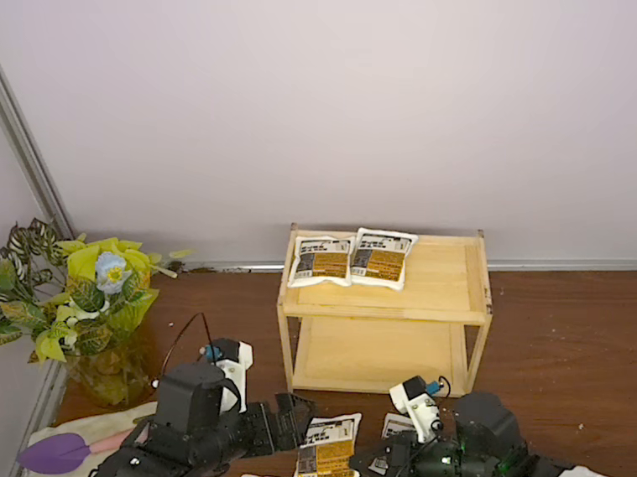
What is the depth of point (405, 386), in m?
0.81
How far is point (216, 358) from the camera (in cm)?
72.3
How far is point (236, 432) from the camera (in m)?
0.70
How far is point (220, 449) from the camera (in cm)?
67.0
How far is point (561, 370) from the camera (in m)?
1.09
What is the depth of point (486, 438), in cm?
66.5
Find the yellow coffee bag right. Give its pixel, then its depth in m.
(319, 259), 0.936 m
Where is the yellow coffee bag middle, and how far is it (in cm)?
(379, 256), 93.0 cm
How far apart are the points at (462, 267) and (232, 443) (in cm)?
46.7
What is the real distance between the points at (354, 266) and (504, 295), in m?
0.42
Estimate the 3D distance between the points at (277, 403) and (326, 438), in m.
0.14
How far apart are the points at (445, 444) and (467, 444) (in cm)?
6.6
